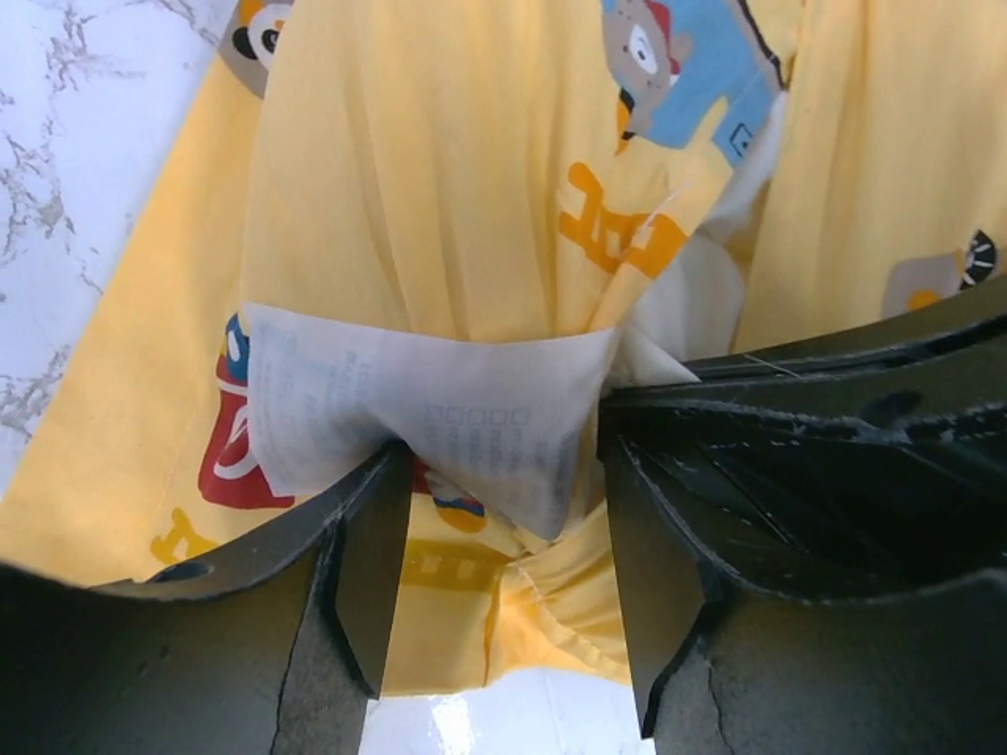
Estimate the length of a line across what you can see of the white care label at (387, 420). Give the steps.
Real size ≈ 7.3 cm
Opposite edges: (250, 410), (579, 434)
Size in the image = √((579 − 250)² + (434 − 410)²) = 330 px
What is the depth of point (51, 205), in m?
0.17
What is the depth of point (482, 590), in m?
0.15
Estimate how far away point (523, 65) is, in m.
0.12
